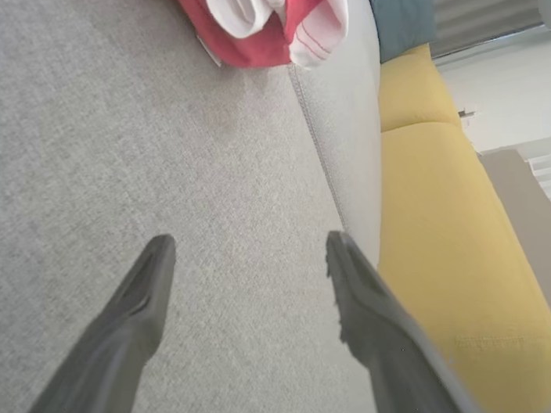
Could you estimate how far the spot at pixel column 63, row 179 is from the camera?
0.125 metres
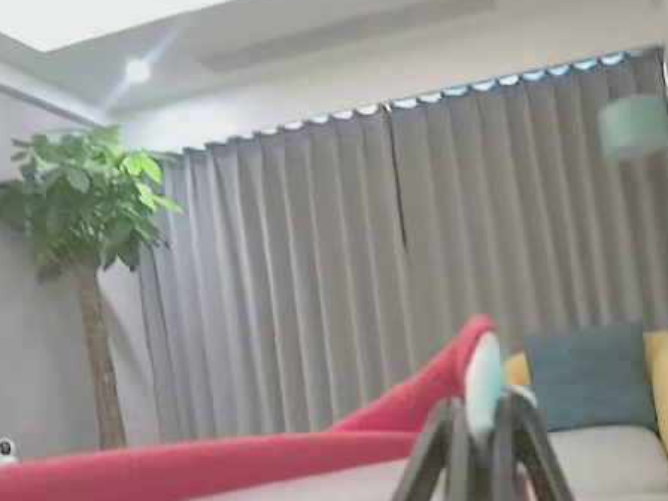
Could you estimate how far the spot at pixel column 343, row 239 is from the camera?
4.033 metres
